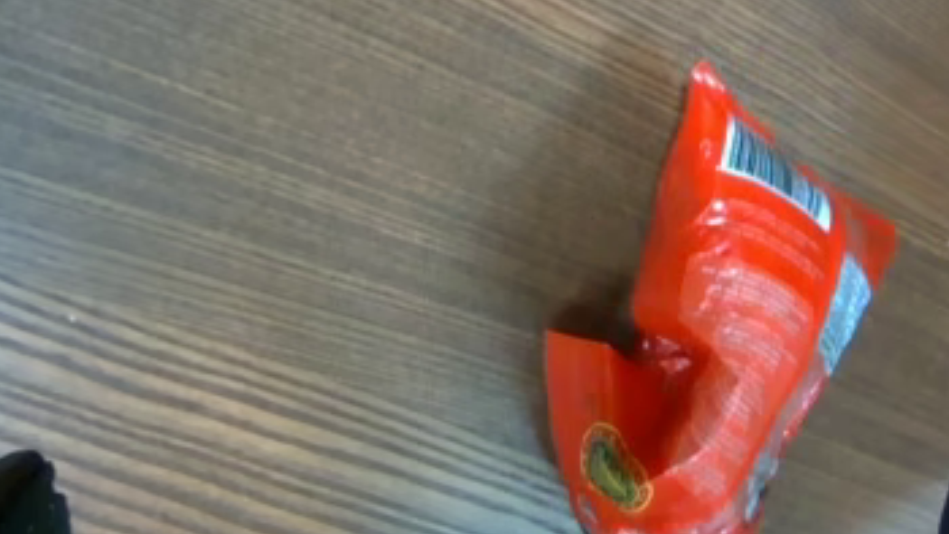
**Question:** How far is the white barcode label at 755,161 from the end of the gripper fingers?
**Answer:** About 176mm

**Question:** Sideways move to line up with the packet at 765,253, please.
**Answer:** Right 72mm

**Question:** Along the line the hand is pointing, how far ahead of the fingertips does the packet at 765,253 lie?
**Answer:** About 140mm

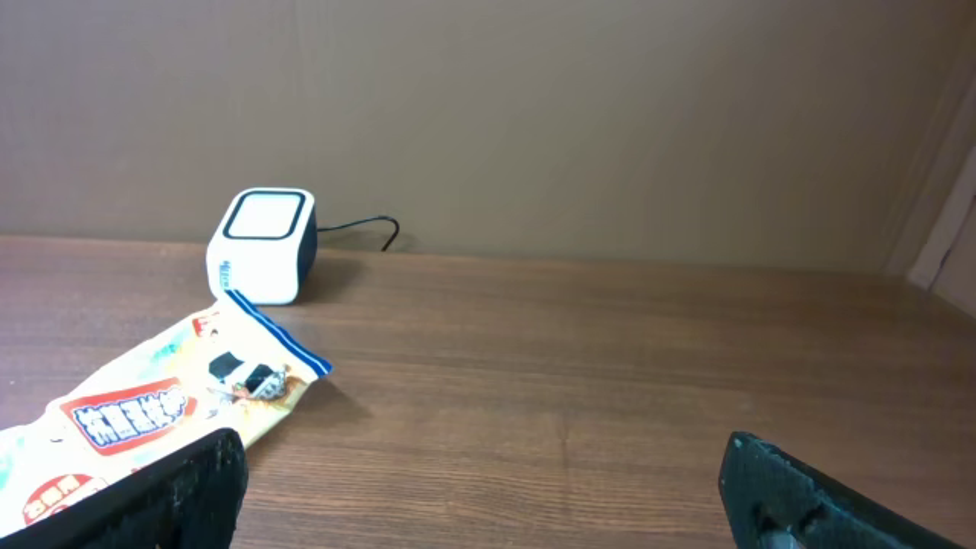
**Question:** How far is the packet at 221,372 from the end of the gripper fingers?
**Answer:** About 303mm

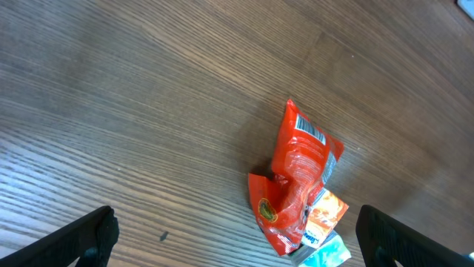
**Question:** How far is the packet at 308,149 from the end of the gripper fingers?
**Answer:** About 166mm

